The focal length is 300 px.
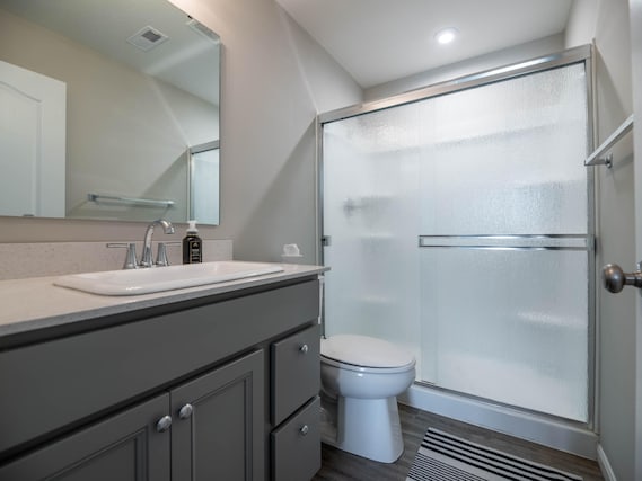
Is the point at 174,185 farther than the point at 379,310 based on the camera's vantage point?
No

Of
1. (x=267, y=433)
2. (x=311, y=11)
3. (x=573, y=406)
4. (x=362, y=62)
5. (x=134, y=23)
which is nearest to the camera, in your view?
(x=267, y=433)

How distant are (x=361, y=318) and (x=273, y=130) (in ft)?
4.35

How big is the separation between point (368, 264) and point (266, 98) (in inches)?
47.0

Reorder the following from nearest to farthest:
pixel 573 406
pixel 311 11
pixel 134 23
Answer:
pixel 134 23 → pixel 573 406 → pixel 311 11

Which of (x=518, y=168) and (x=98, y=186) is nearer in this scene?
(x=98, y=186)

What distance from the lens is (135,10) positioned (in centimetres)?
110

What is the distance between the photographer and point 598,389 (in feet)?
4.45

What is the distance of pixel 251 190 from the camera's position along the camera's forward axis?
158 centimetres

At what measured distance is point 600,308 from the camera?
4.41 feet

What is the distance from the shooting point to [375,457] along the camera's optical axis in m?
1.35

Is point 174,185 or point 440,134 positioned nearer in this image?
point 174,185

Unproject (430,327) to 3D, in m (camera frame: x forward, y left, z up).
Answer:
(1.79, -0.65, -0.52)

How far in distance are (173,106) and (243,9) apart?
746 millimetres

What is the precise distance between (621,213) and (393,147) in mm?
1149

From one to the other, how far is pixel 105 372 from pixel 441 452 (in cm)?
148

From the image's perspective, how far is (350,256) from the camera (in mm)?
2070

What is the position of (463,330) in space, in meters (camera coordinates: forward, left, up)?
(1.70, -0.80, -0.51)

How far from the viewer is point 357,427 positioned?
1385mm

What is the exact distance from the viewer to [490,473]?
1.27 metres

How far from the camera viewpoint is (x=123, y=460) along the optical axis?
21.9 inches

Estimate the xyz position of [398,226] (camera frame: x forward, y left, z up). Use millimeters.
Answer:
(1888, -488, 85)

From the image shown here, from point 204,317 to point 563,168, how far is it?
172 cm
